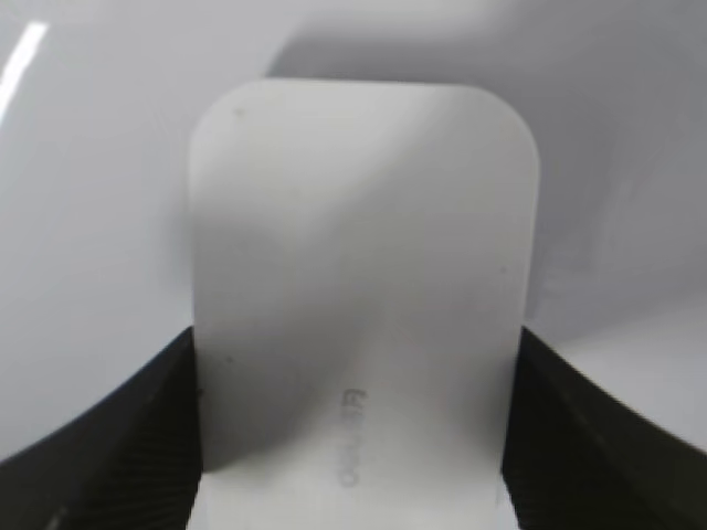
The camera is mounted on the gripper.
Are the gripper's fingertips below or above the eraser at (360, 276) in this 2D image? below
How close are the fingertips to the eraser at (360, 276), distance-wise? ~31mm
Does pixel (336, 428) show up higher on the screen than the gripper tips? no
